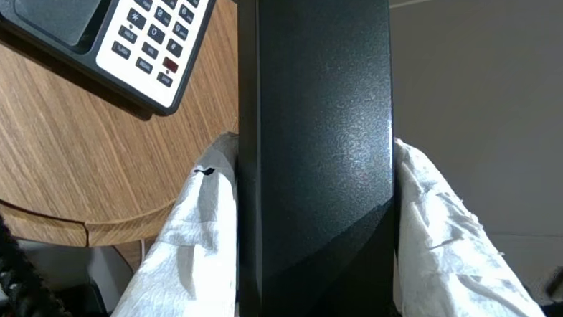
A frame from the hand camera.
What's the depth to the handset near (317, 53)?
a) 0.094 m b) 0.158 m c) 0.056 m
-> a) 0.094 m
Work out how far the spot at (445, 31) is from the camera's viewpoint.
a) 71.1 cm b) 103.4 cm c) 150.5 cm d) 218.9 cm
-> b) 103.4 cm
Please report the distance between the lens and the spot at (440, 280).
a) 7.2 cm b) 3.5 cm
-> a) 7.2 cm
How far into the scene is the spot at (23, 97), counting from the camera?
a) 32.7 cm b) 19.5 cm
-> a) 32.7 cm
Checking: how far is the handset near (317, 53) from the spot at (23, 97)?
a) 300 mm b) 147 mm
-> a) 300 mm
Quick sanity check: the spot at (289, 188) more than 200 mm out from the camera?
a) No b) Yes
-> a) No
